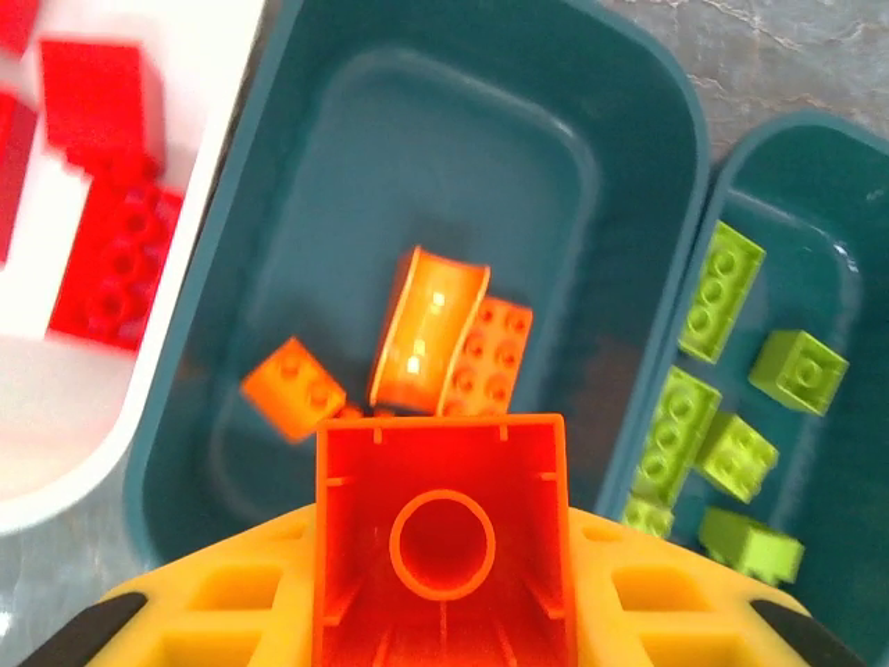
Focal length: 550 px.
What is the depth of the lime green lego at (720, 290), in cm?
28.1
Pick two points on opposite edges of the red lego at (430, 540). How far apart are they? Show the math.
Real size ≈ 3.0 cm
Edge pixels: (317, 540), (567, 540)
Apparent size = 567 - 317 = 250 px
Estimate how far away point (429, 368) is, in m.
0.23
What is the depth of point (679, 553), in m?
0.07
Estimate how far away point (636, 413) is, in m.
0.21
